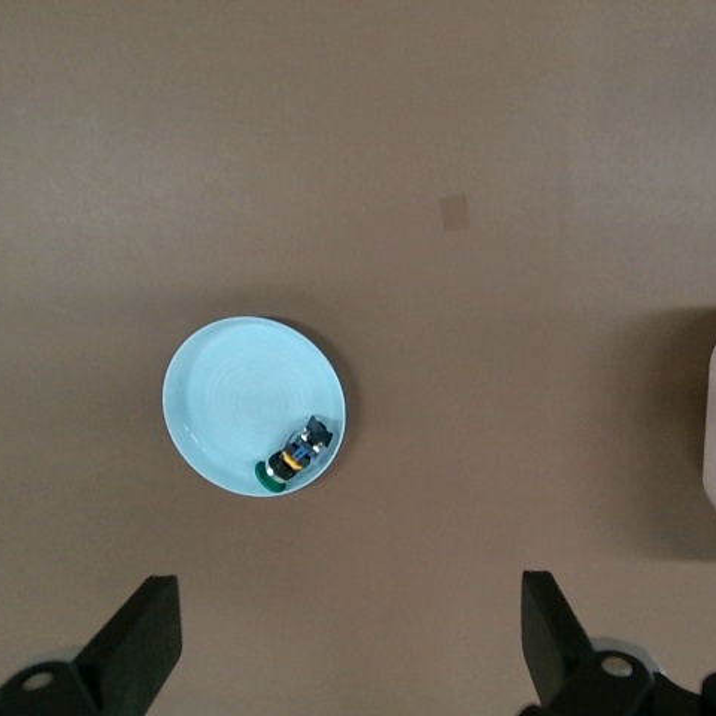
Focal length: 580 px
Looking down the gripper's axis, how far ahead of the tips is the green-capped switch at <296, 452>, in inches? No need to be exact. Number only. 15
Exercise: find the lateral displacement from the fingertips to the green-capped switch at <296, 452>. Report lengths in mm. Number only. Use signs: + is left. 80
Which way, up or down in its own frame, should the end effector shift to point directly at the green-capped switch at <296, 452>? down
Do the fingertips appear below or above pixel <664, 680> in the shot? above
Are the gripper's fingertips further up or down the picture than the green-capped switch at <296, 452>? down
